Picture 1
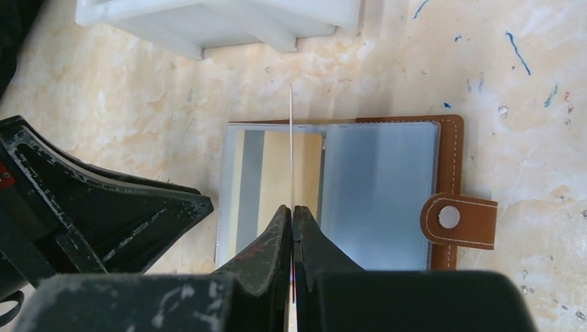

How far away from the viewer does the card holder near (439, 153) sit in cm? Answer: 16.4
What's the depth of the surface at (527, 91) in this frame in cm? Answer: 15.1
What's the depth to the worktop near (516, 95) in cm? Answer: 15.3
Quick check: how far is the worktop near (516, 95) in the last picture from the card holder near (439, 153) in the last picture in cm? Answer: 4.4
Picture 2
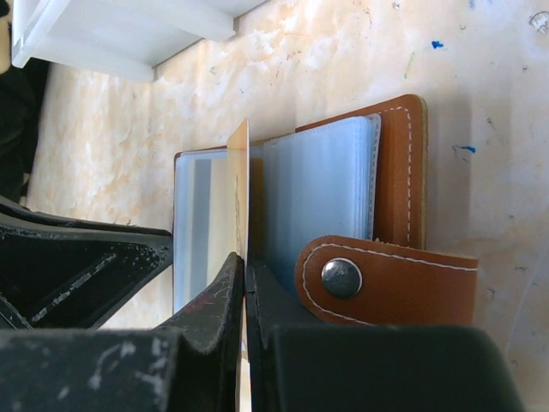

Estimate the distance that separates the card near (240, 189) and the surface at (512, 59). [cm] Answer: 10.4
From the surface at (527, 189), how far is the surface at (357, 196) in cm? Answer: 4.4
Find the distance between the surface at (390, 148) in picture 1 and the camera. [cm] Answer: 17.3
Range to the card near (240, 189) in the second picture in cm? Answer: 16.1
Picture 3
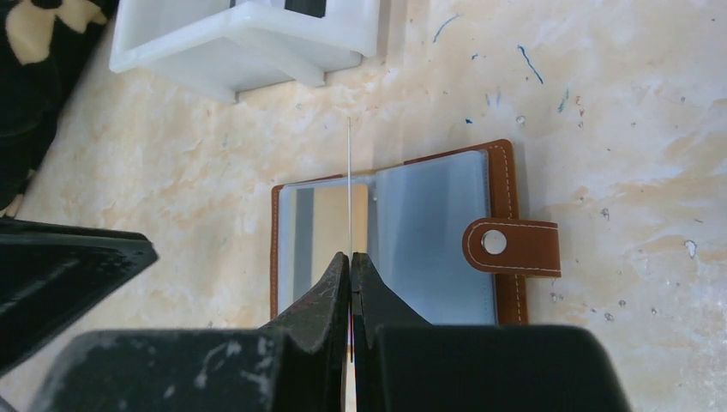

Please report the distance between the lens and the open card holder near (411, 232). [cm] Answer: 18.9
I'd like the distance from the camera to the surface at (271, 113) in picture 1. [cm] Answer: 23.0
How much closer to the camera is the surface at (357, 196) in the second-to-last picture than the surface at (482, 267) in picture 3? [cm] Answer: 3.0
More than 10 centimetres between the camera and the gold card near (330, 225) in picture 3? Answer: yes
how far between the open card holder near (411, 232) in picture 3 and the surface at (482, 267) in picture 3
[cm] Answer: 4.9
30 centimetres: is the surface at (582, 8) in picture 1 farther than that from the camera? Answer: no
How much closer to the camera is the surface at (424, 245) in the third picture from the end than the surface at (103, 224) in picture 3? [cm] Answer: 23.2
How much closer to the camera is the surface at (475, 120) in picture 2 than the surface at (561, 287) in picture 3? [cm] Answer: 5.3
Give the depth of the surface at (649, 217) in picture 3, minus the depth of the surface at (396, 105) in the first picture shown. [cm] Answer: -3.7
